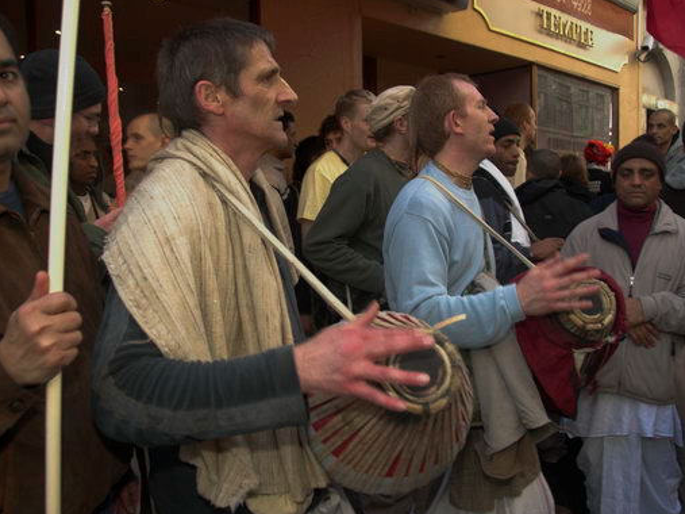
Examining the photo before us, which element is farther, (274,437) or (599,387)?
(599,387)

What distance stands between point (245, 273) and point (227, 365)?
1.03 feet

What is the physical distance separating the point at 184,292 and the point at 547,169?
3.79 metres

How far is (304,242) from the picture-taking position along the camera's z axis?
11.2ft

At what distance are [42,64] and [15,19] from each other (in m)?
2.86

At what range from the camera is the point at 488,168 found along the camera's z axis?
3.38 meters

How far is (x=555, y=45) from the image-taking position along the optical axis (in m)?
10.3

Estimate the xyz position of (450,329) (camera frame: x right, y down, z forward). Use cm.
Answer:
(33, 22, 200)

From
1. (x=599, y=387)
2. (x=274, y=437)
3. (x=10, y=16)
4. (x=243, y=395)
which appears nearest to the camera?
(x=243, y=395)

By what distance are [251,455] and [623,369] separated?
7.09ft

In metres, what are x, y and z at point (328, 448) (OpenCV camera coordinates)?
(-0.03, 0.40, 1.36)

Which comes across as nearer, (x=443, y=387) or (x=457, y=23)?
(x=443, y=387)

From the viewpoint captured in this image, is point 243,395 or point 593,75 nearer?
point 243,395

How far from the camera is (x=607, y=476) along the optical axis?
3051 millimetres

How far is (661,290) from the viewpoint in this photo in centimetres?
308

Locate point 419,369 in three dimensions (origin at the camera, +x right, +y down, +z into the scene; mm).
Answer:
(156, 228, 1321)

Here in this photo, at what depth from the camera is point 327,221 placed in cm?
335

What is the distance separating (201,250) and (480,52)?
337 inches

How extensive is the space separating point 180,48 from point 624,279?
239cm

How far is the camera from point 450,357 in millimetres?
1381

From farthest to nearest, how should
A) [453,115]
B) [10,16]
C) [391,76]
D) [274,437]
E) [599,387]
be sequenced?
[391,76] → [10,16] → [599,387] → [453,115] → [274,437]

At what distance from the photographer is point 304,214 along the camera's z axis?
13.7 ft

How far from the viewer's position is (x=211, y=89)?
1627mm
